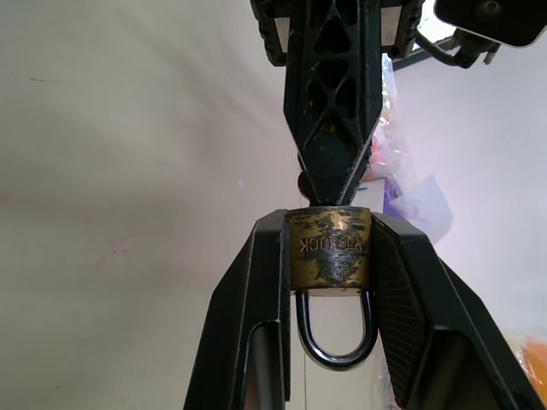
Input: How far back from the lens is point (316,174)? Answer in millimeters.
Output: roughly 95 mm
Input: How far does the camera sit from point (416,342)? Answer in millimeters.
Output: roughly 60 mm
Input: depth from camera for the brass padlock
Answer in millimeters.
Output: roughly 86 mm
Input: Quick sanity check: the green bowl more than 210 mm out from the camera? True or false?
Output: I can't answer that: there isn't a green bowl in the photo.
